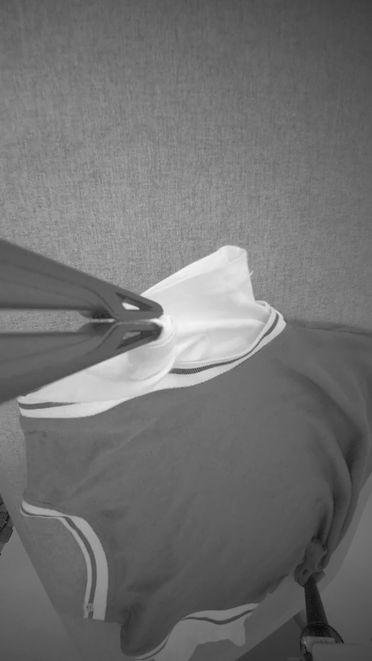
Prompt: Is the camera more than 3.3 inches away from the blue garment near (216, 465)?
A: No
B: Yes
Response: B

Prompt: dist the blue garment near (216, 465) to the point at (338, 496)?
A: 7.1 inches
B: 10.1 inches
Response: A

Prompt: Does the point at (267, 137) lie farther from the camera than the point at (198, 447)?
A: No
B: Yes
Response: A

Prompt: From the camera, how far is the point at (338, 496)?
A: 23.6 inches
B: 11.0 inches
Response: B

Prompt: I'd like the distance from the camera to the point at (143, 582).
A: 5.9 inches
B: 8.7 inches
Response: B

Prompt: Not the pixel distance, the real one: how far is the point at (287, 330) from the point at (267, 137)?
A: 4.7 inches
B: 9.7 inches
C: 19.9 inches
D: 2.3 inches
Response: A

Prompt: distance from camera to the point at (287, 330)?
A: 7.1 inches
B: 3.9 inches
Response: A

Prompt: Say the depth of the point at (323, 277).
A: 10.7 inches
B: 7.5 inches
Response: B

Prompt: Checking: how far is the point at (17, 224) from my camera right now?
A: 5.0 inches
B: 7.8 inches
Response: A

